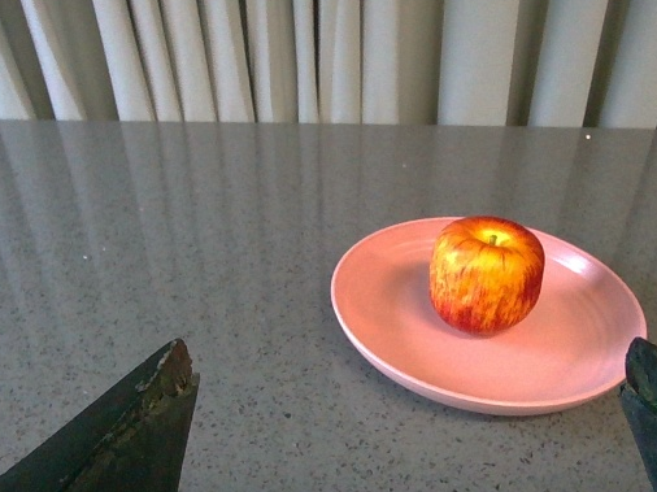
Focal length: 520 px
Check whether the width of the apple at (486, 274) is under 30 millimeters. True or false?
False
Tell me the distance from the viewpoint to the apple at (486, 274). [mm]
291 millimeters
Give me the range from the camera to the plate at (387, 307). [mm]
349 millimeters
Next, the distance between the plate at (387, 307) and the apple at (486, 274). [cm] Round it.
8 centimeters
